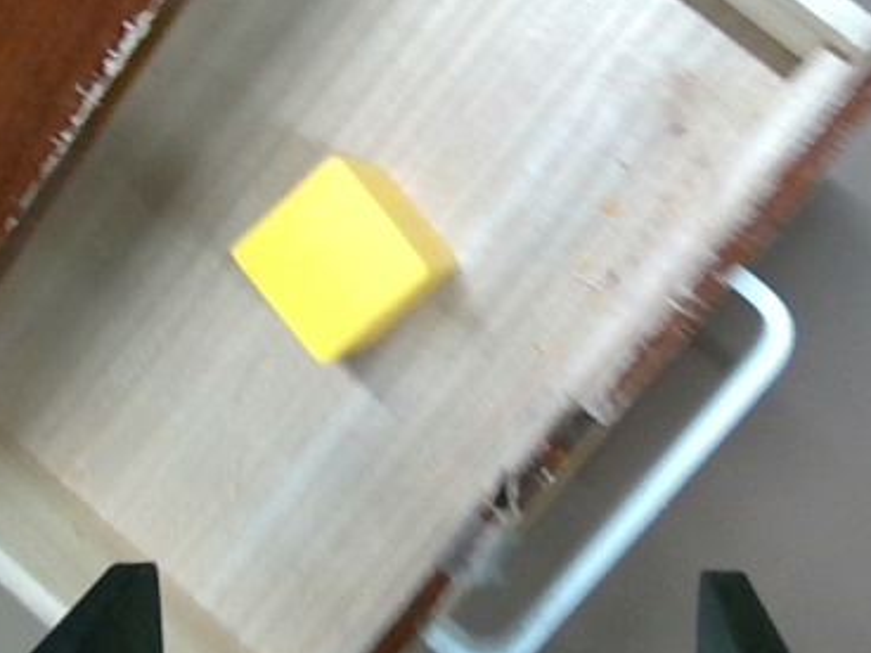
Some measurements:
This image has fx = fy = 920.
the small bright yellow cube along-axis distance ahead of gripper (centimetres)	13.5
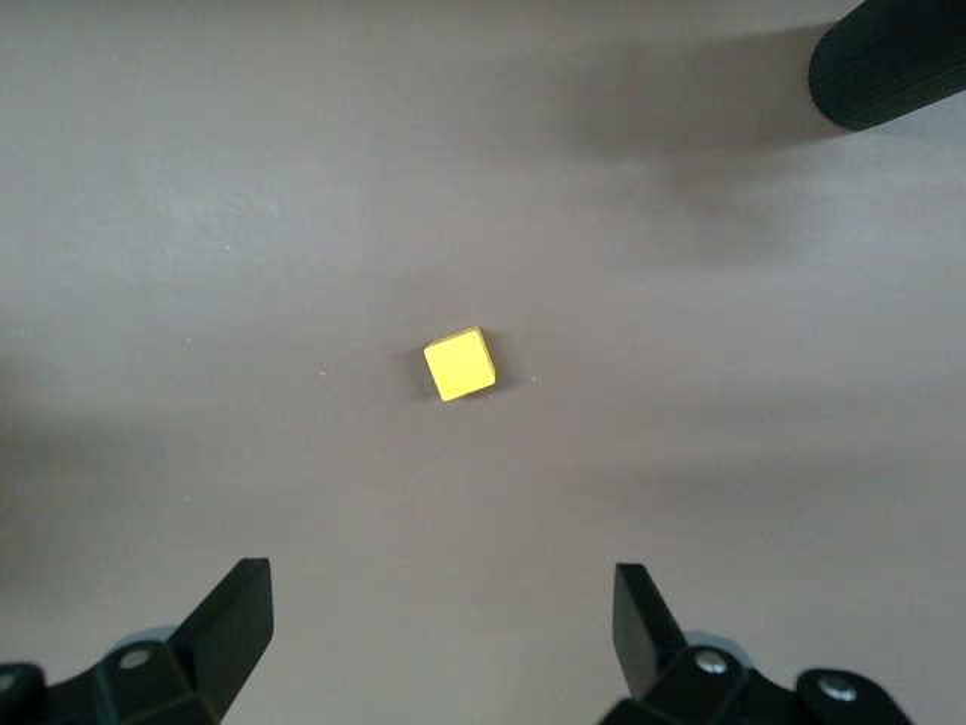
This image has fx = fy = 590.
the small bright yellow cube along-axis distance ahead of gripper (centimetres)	33.7
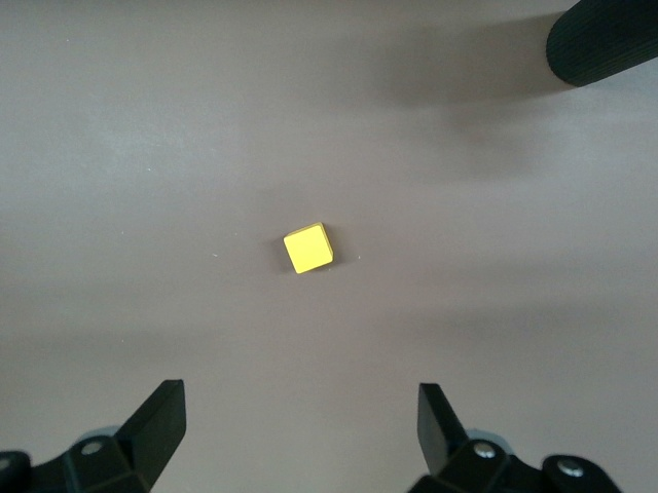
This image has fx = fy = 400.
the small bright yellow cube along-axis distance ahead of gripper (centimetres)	33.5
